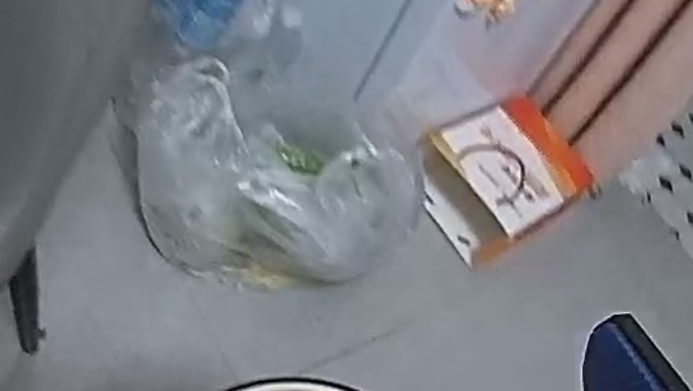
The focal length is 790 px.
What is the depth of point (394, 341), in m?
1.07
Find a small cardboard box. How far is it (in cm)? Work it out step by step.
Location: (506, 173)
Opposite edges: (457, 123), (537, 230)
Apparent size = √((537 − 457)² + (230 − 123)²) = 134 px
Physical size ≈ 21.6 cm
Depth = focal length × physical size / apparent size = 790 × 21.6 / 134 = 127.3 cm
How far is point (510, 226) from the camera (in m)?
1.14
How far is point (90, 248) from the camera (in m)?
1.02
